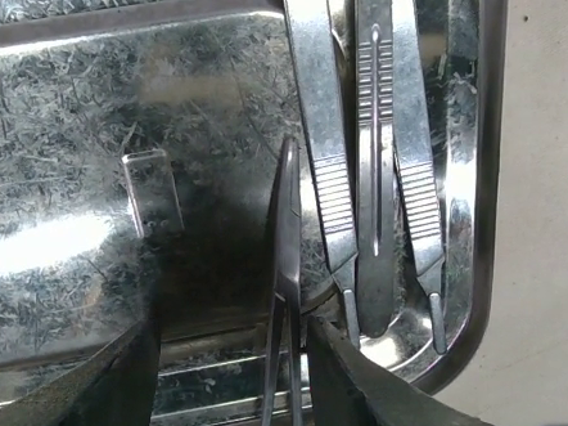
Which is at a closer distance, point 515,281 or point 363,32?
point 363,32

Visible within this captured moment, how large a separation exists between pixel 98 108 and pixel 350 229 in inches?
3.03

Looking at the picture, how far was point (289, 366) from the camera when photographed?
16.2cm

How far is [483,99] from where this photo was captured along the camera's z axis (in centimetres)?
14.2

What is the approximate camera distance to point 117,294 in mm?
145

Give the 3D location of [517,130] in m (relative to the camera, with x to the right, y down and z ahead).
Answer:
(0.067, -0.024, 0.149)

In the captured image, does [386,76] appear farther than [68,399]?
Yes

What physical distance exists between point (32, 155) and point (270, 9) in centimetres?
7.2

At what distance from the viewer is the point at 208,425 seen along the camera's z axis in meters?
0.17

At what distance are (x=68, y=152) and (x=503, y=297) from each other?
14.2 cm

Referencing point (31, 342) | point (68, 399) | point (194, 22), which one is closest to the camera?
point (68, 399)

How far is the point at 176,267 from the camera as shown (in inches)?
5.71

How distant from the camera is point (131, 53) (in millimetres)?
124

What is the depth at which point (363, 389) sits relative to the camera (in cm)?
8.9

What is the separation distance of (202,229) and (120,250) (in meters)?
0.02

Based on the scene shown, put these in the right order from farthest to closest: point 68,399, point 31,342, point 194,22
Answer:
point 31,342
point 194,22
point 68,399

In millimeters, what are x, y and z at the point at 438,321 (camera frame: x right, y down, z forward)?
(50, 35, 163)

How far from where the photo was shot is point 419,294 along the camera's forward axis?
16.0cm

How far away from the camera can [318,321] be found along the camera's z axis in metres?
0.14

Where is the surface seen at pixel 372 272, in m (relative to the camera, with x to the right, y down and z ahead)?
(0.027, 0.018, 0.155)

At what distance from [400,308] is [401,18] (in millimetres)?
85

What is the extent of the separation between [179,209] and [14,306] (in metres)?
0.06
